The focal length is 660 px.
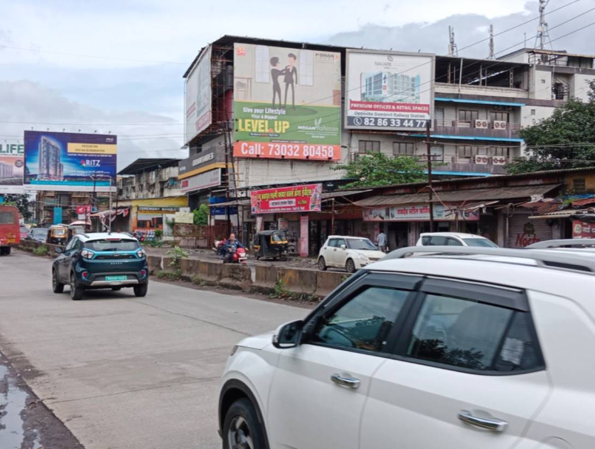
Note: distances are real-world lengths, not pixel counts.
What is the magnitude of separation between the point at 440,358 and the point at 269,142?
187 ft

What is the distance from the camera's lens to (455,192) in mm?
34737

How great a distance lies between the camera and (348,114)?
6011cm

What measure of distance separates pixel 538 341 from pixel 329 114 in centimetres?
5890

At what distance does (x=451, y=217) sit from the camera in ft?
110

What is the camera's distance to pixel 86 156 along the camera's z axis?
6505cm

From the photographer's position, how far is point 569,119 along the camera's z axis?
4457 cm

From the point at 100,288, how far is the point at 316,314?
14425 mm

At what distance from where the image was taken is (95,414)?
6518mm

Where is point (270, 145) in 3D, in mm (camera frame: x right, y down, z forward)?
(-2465, -7168, 59195)

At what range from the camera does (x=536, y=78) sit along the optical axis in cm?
6615

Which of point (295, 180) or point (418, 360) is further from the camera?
point (295, 180)

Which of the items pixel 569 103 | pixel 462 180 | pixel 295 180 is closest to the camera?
pixel 462 180

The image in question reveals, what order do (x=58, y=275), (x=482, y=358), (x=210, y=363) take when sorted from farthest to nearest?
(x=58, y=275) → (x=210, y=363) → (x=482, y=358)

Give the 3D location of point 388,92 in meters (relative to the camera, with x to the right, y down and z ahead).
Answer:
(8.53, -12.32, 60.92)

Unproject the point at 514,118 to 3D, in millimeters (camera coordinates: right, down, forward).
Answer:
(22308, -10890, 66835)

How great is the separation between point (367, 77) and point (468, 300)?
58957 millimetres

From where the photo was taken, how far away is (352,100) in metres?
60.0

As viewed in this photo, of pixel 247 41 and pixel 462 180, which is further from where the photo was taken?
pixel 247 41

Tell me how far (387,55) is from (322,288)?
48.3m

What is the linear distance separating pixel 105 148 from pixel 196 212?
11212mm

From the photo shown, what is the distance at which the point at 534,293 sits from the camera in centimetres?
264

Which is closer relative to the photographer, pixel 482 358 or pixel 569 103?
pixel 482 358
